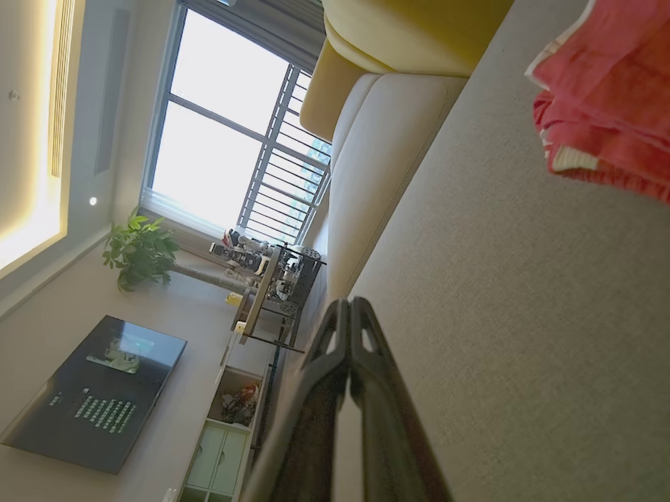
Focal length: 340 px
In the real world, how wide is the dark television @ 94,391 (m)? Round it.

Approximately 0.78 metres

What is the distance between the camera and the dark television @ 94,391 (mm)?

Approximately 2504 millimetres

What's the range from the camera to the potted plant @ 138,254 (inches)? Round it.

Approximately 138 inches

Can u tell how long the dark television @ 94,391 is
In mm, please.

Approximately 1212 millimetres

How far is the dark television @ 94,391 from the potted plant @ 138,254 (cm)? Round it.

Approximately 149 centimetres

